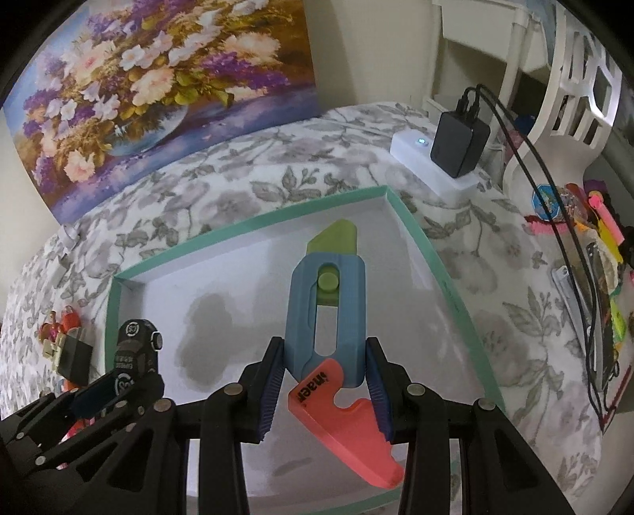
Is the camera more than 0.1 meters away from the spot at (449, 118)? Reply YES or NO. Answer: YES
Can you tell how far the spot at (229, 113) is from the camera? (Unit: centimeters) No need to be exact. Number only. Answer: 29
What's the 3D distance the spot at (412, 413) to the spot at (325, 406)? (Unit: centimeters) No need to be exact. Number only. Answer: 4
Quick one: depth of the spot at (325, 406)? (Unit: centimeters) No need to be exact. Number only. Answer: 9
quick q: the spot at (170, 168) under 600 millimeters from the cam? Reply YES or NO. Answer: YES
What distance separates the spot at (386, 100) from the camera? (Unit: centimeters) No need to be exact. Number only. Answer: 40
